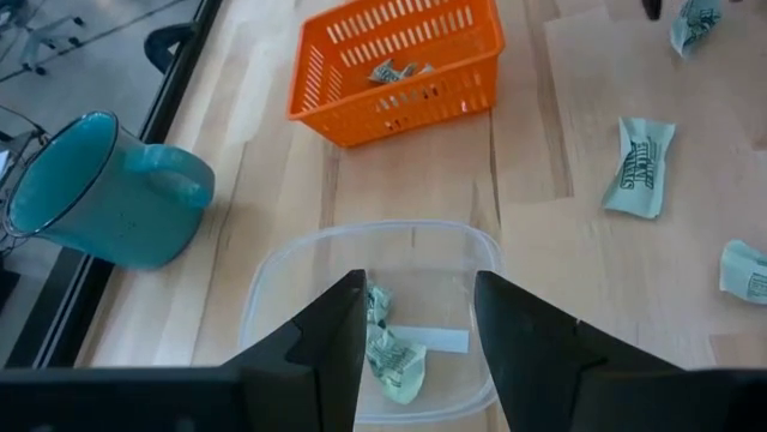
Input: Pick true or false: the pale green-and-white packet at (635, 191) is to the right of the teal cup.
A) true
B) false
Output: A) true
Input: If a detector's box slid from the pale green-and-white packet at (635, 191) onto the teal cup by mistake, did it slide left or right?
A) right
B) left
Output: B) left
